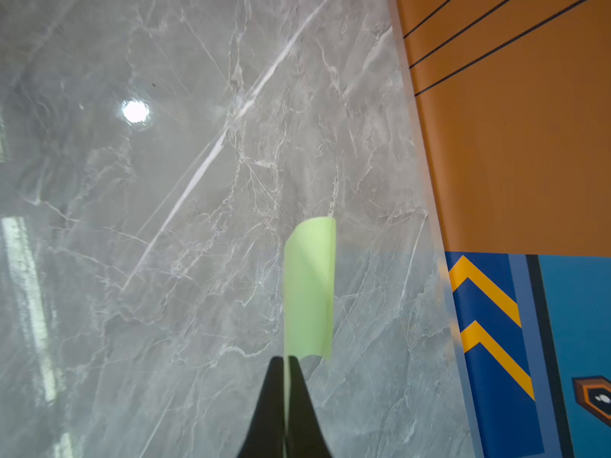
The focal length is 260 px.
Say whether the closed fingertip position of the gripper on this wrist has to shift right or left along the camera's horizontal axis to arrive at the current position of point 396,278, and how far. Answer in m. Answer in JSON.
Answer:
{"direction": "right", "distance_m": 0.107}

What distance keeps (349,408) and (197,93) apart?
295mm

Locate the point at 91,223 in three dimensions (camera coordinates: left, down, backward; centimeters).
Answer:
(13.9, -0.3, -15.5)

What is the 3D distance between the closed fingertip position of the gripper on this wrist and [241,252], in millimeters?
123

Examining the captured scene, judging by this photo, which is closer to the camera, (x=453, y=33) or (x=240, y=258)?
(x=240, y=258)

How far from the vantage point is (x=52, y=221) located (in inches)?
5.71

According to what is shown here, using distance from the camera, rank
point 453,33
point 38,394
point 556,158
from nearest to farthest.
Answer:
1. point 38,394
2. point 556,158
3. point 453,33

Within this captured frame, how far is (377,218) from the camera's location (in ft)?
0.933

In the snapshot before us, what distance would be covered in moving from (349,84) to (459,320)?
1.080 ft

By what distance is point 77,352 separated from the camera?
0.491 ft

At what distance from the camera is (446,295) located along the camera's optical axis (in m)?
0.351

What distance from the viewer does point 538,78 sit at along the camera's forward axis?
257 millimetres

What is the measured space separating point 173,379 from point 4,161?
16.5 centimetres

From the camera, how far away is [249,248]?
0.685 ft

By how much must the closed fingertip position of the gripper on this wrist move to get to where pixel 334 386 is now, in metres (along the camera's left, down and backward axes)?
(-0.034, 0.090, -0.152)

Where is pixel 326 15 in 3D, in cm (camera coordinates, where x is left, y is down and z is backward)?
(-2.0, -20.3, -26.0)

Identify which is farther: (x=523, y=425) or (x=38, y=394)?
(x=523, y=425)

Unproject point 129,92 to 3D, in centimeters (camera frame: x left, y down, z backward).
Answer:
(12.4, -9.0, -16.9)

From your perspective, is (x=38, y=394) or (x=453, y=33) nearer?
(x=38, y=394)

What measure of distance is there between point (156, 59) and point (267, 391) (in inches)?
8.46

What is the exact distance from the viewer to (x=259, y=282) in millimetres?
213

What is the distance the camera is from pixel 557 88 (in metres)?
0.249

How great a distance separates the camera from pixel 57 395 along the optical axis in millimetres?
144

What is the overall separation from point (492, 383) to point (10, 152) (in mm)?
530

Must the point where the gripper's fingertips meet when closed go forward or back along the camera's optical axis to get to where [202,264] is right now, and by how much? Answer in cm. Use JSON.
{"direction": "forward", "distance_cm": 9.4}

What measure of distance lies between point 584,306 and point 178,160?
38.9cm

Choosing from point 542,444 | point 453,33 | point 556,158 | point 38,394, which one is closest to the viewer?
point 38,394
